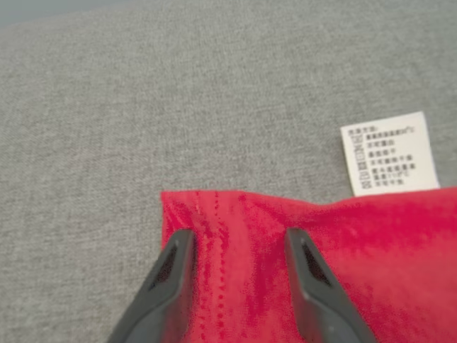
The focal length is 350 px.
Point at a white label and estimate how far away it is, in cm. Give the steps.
Position in the image: (385, 143)
Endpoints: (347, 165), (430, 149)
Size in the image = √((430 - 347)² + (165 - 149)²) = 85 px
True size ≈ 2.7 cm
Depth = focal length · true size / size in the image = 350 · 2.7 / 85 = 11.1 cm
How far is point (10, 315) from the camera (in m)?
0.099
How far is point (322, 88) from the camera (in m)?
0.137
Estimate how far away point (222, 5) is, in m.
0.185
